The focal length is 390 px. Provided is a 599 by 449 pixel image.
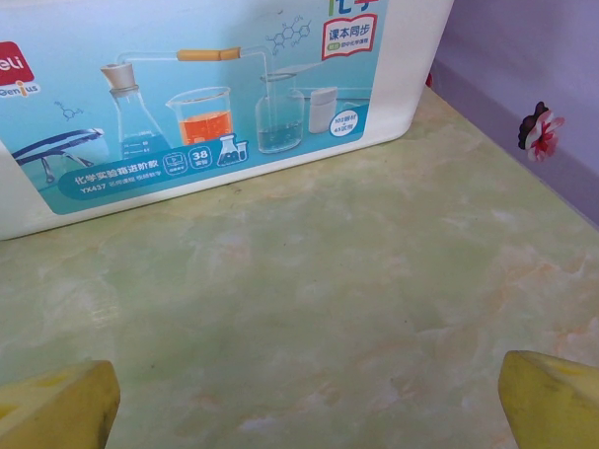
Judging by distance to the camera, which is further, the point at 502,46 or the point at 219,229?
the point at 502,46

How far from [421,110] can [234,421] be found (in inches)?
10.07

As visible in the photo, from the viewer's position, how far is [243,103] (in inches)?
7.60

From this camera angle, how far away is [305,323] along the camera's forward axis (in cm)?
17.7

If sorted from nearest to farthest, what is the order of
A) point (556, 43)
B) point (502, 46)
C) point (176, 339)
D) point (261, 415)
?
point (261, 415) < point (176, 339) < point (556, 43) < point (502, 46)

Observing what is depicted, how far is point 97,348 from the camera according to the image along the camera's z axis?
0.17 m

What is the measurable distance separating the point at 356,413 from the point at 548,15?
307mm

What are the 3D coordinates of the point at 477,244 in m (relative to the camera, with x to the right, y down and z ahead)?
(0.097, 0.011, 0.208)

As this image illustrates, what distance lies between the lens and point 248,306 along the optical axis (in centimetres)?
18.3

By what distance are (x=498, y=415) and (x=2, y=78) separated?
23.2 cm

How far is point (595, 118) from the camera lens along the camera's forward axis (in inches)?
10.50

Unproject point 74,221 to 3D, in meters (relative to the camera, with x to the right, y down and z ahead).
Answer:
(-0.124, -0.002, 0.211)

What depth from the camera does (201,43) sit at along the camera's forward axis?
0.16 meters

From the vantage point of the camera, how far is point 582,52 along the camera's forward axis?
10.37 inches

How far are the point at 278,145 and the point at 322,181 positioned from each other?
37mm

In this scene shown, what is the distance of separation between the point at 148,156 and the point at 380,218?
0.13 metres

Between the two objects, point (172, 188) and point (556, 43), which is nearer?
point (172, 188)

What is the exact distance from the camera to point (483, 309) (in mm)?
181

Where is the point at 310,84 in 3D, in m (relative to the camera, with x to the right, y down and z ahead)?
(0.006, -0.073, 0.200)

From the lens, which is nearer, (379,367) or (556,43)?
(379,367)

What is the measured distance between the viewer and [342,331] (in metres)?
0.17

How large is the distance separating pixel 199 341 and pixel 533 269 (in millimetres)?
170

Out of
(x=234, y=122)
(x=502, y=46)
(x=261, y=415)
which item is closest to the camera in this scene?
(x=261, y=415)
